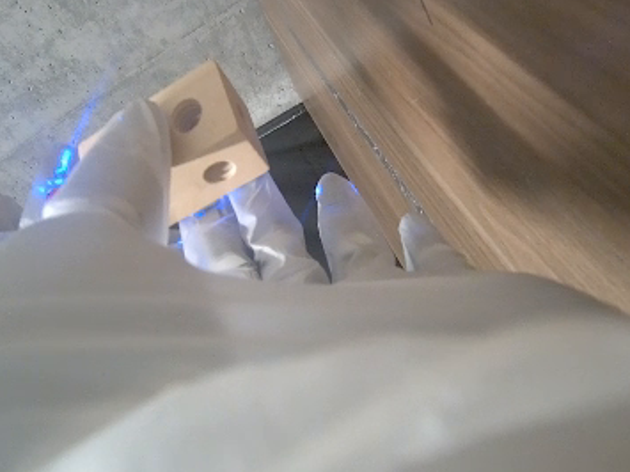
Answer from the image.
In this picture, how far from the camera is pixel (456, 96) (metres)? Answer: 0.20
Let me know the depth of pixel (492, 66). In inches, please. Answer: 6
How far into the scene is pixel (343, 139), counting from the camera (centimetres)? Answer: 57
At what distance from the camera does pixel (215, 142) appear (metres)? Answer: 0.14
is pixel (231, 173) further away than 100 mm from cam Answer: Yes.
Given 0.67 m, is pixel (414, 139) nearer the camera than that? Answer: Yes.
